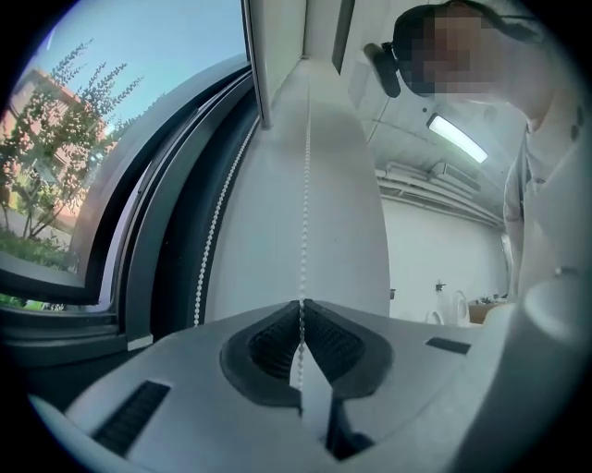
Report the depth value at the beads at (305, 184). 7.6 inches
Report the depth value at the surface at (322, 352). 3.1 inches
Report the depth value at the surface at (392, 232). 73.1 inches
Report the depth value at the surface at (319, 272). 6.2 inches
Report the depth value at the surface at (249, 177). 7.7 inches
